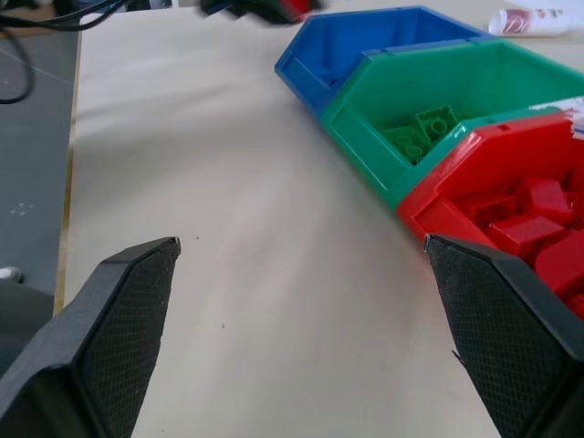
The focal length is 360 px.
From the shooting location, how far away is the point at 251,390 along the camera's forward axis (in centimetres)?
18.0

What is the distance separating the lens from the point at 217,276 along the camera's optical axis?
0.231 meters

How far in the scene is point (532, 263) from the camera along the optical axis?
0.628 ft

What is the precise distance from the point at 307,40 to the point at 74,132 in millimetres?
251

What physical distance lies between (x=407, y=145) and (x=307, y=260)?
13.3cm

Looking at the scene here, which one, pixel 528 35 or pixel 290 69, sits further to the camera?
pixel 528 35

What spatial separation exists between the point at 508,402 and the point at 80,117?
0.417m

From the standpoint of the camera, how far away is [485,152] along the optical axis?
21.4 cm

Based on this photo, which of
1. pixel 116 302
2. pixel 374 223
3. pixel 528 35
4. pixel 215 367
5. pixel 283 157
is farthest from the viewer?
pixel 528 35

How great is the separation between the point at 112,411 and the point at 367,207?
0.768 feet

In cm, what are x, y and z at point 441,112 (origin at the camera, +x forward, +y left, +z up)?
(30.9, -13.1, 8.9)

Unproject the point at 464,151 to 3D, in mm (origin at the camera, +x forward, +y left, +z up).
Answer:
(213, -105, 38)

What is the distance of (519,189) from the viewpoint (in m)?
0.231

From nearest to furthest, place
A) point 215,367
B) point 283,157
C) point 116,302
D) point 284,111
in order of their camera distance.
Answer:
point 116,302, point 215,367, point 283,157, point 284,111

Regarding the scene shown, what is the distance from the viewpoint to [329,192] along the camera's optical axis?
28.7cm

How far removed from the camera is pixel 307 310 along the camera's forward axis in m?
0.214

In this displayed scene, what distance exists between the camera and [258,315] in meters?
0.212

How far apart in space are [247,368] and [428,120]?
24.7cm

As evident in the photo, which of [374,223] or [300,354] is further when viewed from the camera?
[374,223]

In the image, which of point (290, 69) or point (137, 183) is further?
point (290, 69)

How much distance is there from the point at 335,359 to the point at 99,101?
36.8 centimetres

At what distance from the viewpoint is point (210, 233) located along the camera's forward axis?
0.257 metres

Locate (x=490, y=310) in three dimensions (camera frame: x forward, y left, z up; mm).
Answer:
(73, -41, -19)
